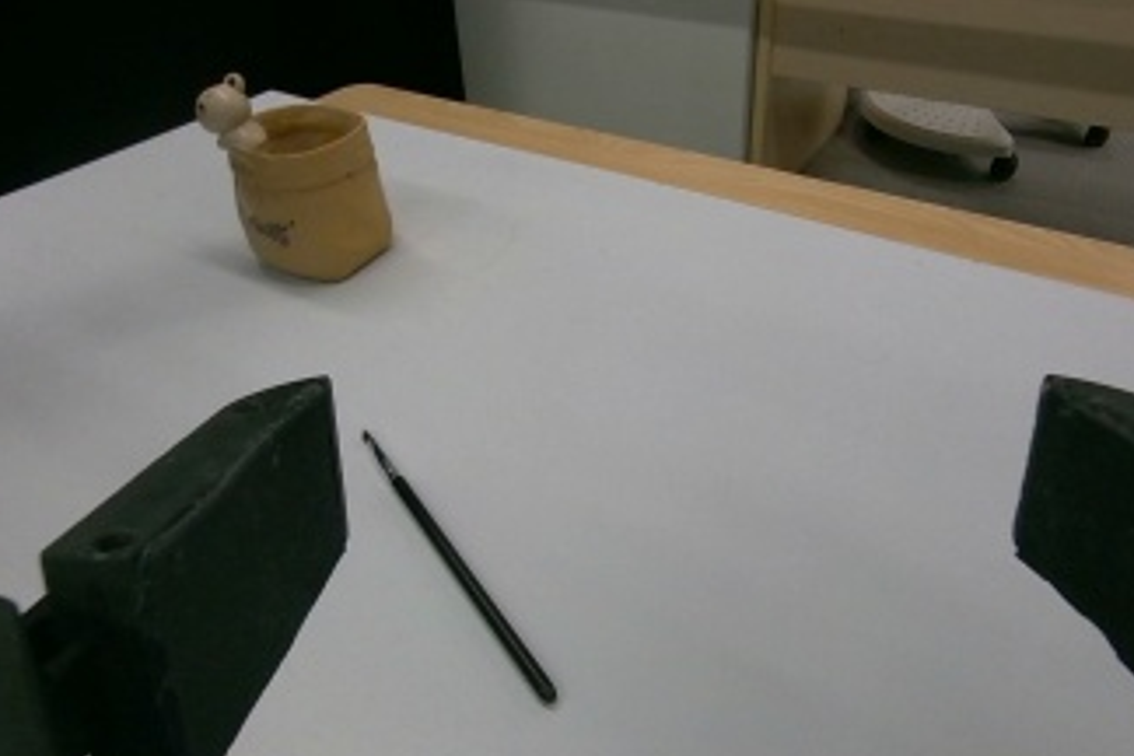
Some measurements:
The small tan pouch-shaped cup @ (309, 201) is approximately 8 centimeters in width.
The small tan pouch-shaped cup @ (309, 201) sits 40 centimeters from the camera.
